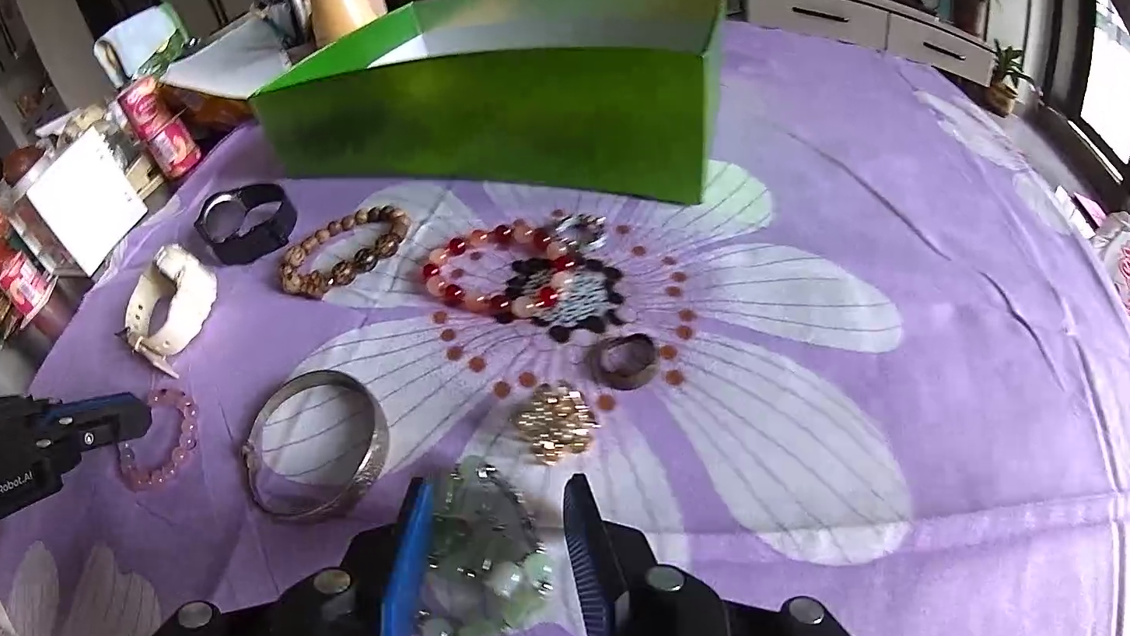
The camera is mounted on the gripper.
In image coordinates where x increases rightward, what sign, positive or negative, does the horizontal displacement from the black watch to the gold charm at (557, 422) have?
positive
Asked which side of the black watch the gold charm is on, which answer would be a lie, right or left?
left
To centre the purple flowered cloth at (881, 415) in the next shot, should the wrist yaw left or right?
right
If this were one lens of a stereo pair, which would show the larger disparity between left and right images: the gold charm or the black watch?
the gold charm
